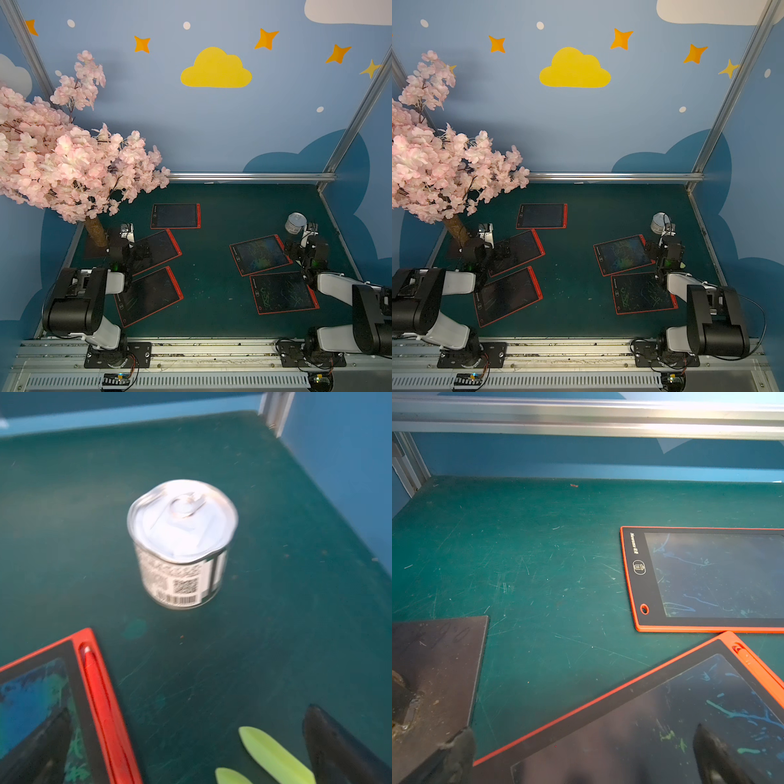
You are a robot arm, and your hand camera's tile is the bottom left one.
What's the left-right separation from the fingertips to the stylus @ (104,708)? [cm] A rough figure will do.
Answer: 5 centimeters to the left
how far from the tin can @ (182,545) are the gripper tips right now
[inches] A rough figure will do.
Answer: roughly 4 inches
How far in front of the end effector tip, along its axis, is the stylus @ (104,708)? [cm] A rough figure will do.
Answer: roughly 5 centimeters
